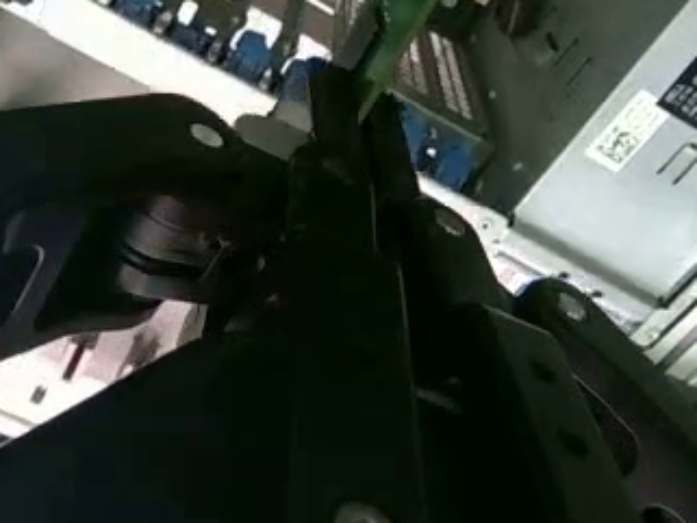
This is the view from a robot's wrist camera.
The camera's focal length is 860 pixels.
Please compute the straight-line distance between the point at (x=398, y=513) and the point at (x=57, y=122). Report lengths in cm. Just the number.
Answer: 5.8
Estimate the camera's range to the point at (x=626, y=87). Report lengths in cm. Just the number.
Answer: 25.9
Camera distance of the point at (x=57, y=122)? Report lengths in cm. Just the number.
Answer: 9.6
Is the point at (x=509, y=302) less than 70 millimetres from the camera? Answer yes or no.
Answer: No
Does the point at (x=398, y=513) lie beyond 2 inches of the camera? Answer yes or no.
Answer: Yes
